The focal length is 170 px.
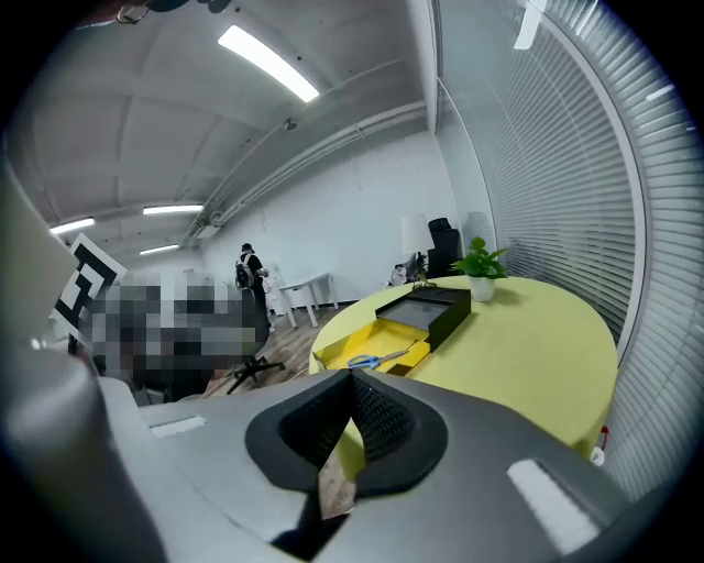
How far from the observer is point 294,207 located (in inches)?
126.03

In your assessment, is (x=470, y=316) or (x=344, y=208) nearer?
(x=470, y=316)

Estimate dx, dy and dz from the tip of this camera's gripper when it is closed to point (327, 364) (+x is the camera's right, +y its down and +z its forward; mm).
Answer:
(-60, 165, 321)

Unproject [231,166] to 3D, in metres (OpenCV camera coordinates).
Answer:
(-2.759, -2.729, 2.828)

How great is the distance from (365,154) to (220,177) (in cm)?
343.2

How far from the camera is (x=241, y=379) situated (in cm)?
139.0

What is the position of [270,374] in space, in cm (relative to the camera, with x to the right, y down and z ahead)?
(-88.3, 96.5, 156.4)

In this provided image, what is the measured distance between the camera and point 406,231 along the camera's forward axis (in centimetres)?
74.8

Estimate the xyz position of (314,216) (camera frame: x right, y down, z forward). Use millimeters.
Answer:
(-740, -1359, 3074)

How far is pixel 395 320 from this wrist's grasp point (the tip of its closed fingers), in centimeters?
39.2

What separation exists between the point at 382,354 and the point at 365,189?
2816mm

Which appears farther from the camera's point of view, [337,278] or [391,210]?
[337,278]

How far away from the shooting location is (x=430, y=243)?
72.0 cm

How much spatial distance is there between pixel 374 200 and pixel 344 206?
1.801 feet

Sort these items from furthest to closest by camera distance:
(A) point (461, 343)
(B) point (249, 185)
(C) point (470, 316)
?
1. (B) point (249, 185)
2. (C) point (470, 316)
3. (A) point (461, 343)

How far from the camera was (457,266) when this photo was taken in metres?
0.584

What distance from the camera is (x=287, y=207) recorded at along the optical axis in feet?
10.712

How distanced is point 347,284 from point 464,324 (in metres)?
2.747

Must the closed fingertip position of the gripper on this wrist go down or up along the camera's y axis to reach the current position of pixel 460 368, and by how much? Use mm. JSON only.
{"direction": "down", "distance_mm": 127}

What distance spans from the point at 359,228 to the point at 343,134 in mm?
1511

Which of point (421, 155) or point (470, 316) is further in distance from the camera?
point (421, 155)

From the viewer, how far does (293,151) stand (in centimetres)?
270.1

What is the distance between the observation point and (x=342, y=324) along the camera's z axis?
26.76 inches

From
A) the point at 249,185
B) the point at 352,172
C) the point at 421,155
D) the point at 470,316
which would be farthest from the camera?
the point at 249,185

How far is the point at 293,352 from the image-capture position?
1.958 m

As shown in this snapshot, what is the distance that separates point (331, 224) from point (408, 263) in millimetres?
1589

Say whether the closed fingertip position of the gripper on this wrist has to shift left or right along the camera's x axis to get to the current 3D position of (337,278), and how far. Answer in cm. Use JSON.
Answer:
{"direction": "left", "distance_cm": 27.7}
